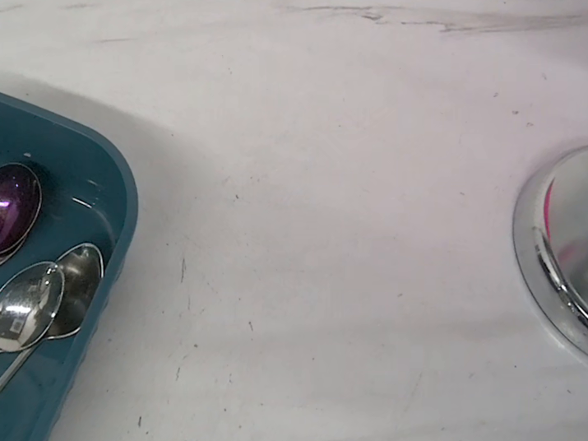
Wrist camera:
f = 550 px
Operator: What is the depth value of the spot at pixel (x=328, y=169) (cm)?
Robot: Around 38.7 centimeters.
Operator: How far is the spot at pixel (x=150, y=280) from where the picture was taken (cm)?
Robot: Approximately 33.0 centimeters.
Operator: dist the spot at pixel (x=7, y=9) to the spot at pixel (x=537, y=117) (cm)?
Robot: It comes to 40.5 centimeters.
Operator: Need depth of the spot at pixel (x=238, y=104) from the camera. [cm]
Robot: Roughly 39.4 centimeters from the viewpoint.
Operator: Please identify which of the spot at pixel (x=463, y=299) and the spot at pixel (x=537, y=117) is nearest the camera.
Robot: The closer one is the spot at pixel (x=463, y=299).
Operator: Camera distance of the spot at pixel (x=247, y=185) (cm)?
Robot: Close to 36.9 centimeters.
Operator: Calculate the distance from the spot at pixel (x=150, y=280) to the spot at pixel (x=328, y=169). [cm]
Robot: Straight line: 14.1 centimeters.
